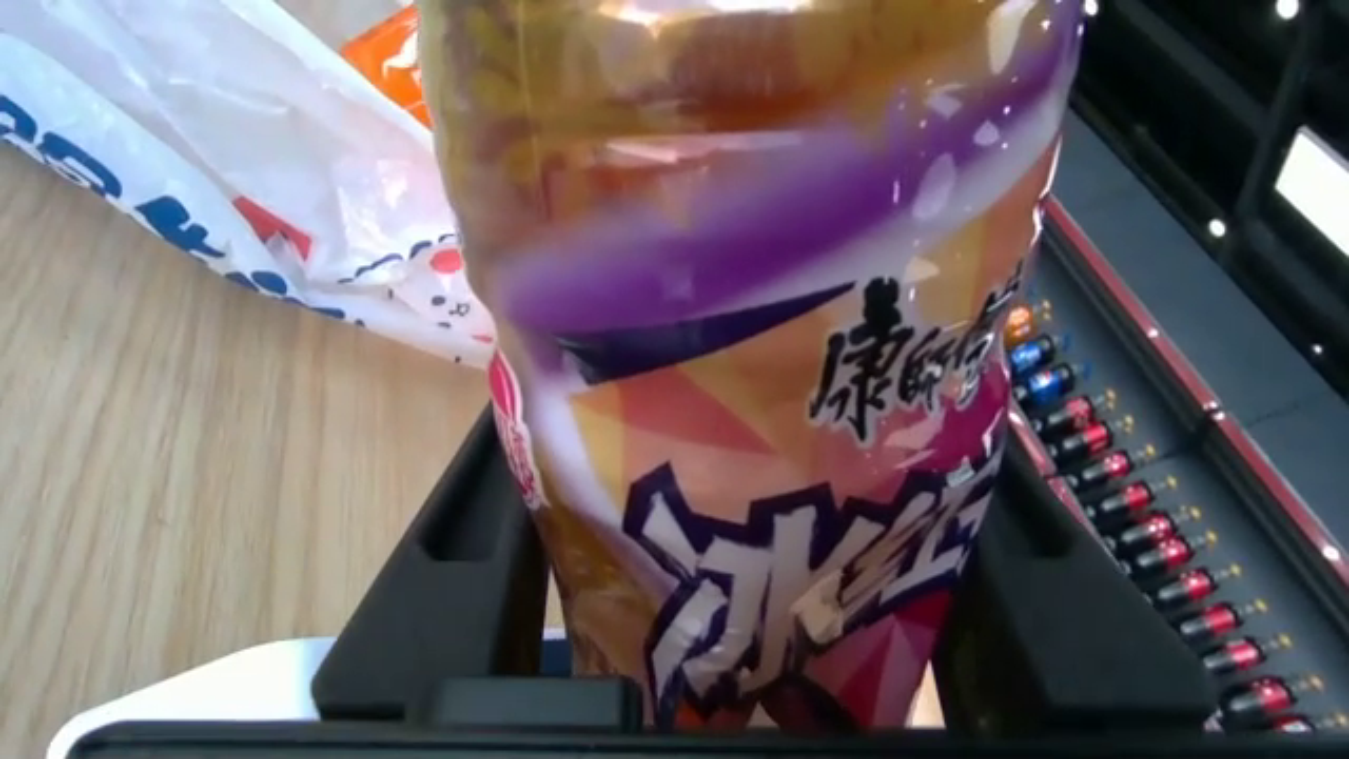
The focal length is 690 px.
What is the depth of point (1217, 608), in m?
1.519
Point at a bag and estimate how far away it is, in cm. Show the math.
Position in the image: (180, 102)
Edges: (197, 258), (326, 50)
Size in the image = sqrt((326 - 197)^2 + (258 - 50)^2) = 245 px
Real size ≈ 6.3 cm
Distance from the camera = focal length * real size / size in the image = 690 * 6.3 / 245 = 17.7 cm
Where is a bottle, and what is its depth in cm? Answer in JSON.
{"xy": [747, 171], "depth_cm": 5.3}
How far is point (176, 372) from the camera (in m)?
0.184
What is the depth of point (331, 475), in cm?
21.3
